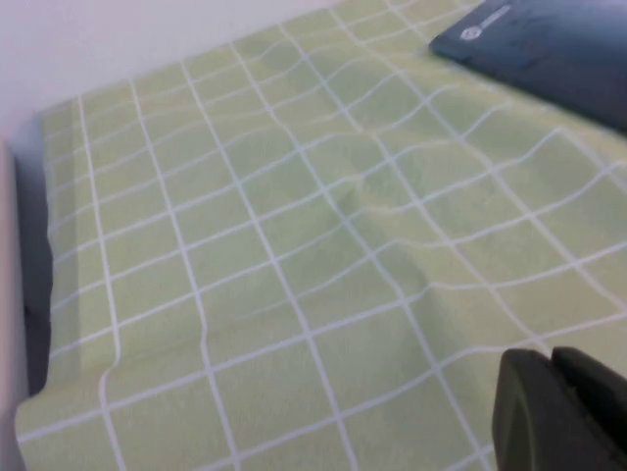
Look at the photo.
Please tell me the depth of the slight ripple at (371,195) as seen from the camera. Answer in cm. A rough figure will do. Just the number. 41
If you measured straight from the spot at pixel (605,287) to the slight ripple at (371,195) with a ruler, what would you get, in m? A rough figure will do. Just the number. 0.16
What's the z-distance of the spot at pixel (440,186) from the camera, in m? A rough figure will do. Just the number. 0.40
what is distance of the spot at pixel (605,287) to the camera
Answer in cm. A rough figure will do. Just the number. 31
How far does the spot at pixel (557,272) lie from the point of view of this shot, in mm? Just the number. 328
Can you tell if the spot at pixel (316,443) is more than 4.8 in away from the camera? Yes.
